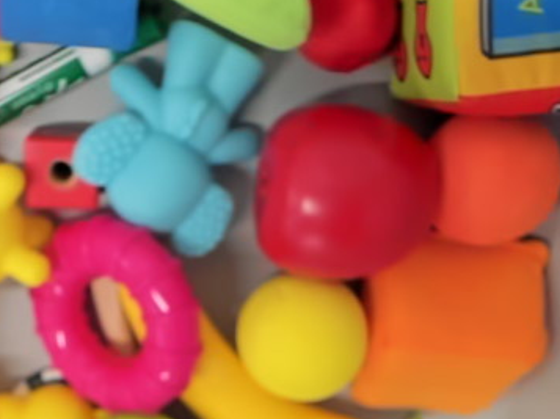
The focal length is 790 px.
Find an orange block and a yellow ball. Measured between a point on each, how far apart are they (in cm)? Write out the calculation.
Orange block: at (454, 324), depth ≈ 36.4 cm
Yellow ball: at (301, 338), depth ≈ 35.5 cm
Offset across the image ≈ 7.1 cm
Depth offset = 36.4 − 35.5 = 0.9 cm
Distance = √(offset across the image² + depth offset²) = √(7.1² + 0.9²) = 7.2 cm
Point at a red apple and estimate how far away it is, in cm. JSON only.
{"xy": [344, 187], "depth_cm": 32.0}
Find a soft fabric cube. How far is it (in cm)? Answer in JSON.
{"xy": [524, 11], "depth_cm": 29.5}
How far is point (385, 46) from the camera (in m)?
0.331
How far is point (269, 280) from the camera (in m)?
0.378
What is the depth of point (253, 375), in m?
0.380
